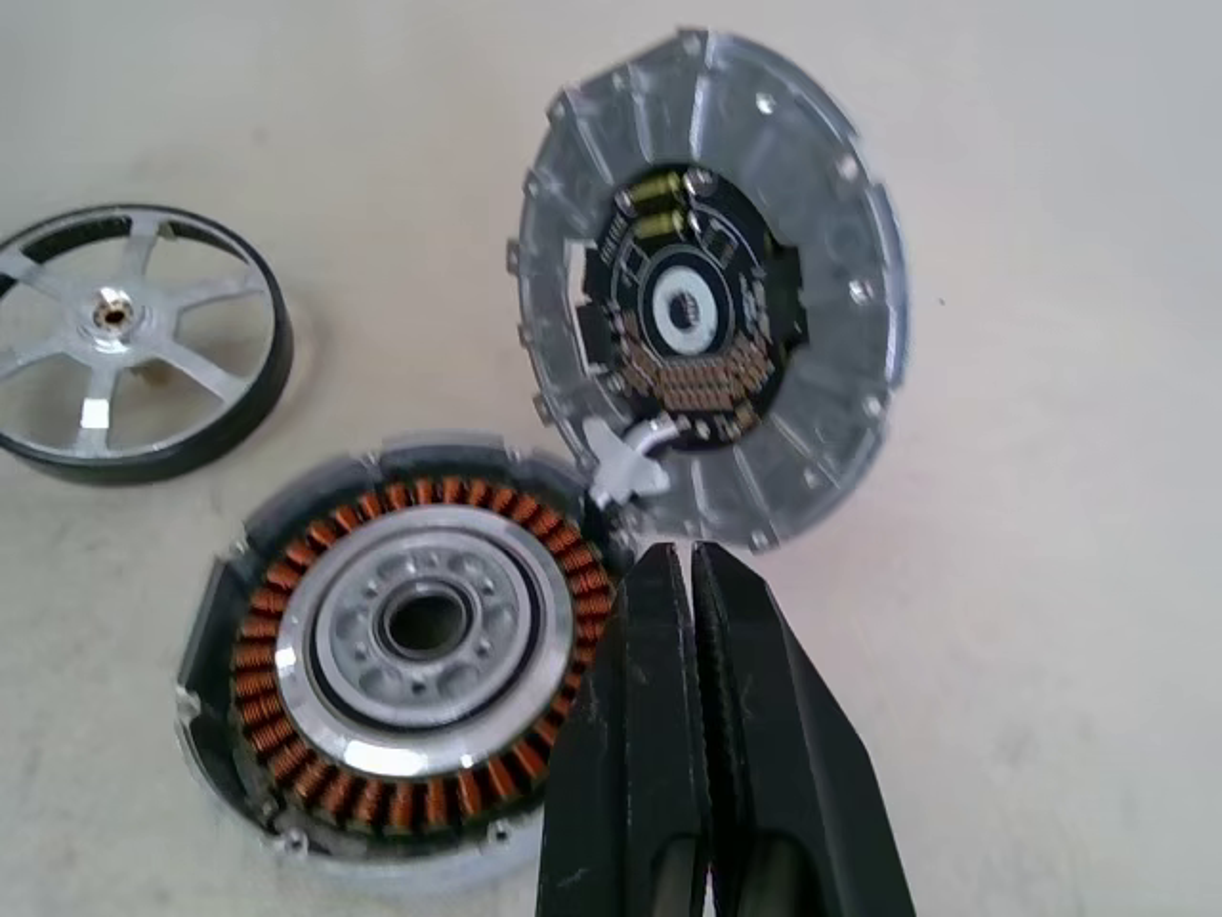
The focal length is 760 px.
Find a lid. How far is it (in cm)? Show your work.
Pixel: (707, 258)
Edges: (598, 74), (820, 519)
Span in the image = √((820 − 598)² + (519 − 74)²) = 497 px
Actual span ≈ 8.7 cm
Depth = focal length × actual span ÷ span in the image = 760 × 8.7 ÷ 497 = 13.3 cm
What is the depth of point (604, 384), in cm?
16.1
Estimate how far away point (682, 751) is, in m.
0.064
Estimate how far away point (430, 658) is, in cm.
14.6
